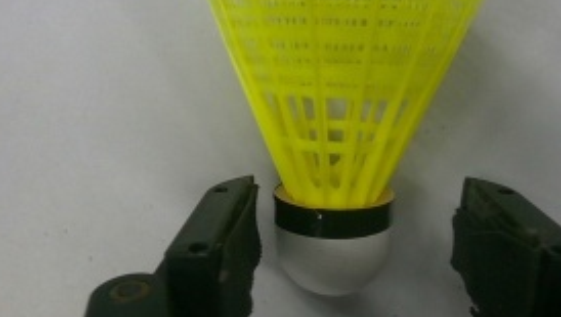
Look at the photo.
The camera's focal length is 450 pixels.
What depth would a depth sensor at the camera report for the yellow plastic shuttlecock located at (340, 97)?
=> It's roughly 0.071 m from the lens.
What depth would a depth sensor at the camera report for point (232, 197)?
=> It's roughly 0.086 m from the lens.
What depth would a depth sensor at the camera report for point (523, 246)?
=> It's roughly 0.066 m from the lens.
What depth would a depth sensor at the camera report for point (35, 41)?
=> It's roughly 0.124 m from the lens.
What depth would a depth sensor at the camera report for point (334, 183)?
=> It's roughly 0.089 m from the lens.
What depth would a depth sensor at the camera report for point (299, 121)?
=> It's roughly 0.080 m from the lens.
How far does the camera sit from point (15, 82)?
=> About 0.125 m.
